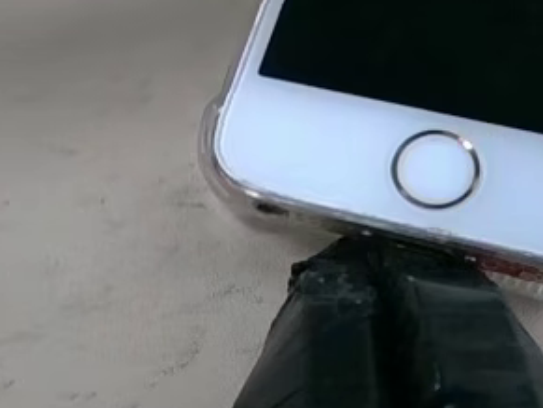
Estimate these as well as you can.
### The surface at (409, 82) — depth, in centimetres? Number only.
10

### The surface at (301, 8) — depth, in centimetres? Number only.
10

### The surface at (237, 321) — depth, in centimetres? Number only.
10

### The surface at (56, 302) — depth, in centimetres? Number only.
11

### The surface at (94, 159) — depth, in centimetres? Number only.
11

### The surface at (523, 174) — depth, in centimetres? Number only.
9

